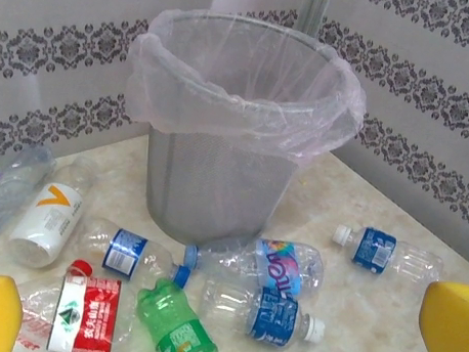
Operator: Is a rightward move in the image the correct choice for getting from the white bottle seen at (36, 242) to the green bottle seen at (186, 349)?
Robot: yes
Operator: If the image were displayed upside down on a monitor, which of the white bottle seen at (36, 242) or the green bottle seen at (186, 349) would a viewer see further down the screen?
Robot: the white bottle
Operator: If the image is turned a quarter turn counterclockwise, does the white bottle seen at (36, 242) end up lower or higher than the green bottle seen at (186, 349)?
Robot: lower
